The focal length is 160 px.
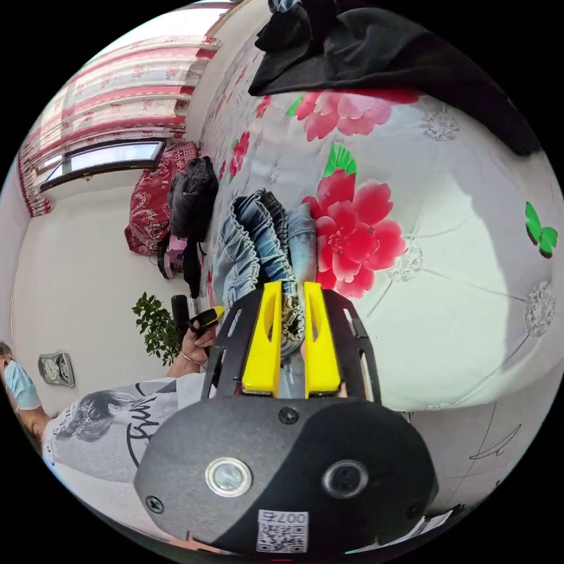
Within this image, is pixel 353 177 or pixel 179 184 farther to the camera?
pixel 179 184

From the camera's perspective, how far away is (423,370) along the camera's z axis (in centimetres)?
9.5

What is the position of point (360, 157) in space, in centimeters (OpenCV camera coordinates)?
(7.4, -12.9, 12.1)

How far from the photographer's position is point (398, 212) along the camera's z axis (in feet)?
0.349

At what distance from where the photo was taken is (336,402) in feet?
0.154

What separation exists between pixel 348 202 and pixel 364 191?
0.068 ft

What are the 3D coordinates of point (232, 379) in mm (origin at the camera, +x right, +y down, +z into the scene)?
(-21, 37, 61)

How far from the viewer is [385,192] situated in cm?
11.2

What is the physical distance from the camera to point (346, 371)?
0.062 meters

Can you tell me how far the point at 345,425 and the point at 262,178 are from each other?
355 mm

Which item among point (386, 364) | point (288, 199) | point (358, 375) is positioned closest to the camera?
point (358, 375)

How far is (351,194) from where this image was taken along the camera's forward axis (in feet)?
0.458

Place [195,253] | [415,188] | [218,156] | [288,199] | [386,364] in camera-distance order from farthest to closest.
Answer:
[195,253] > [218,156] > [288,199] > [386,364] > [415,188]

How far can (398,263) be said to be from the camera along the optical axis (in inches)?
4.47

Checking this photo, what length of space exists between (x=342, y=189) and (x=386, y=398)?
213 mm

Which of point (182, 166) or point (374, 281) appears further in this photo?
point (182, 166)

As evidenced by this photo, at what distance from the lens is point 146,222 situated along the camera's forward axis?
976 millimetres

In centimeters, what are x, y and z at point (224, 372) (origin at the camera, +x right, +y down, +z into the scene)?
(-2.6, 3.5, 6.3)

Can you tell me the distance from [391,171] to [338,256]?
0.319 feet

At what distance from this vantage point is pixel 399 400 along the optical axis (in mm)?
109

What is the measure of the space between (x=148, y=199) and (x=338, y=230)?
62.09 inches

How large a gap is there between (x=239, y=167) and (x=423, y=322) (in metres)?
0.510

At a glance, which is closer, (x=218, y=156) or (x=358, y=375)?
(x=358, y=375)
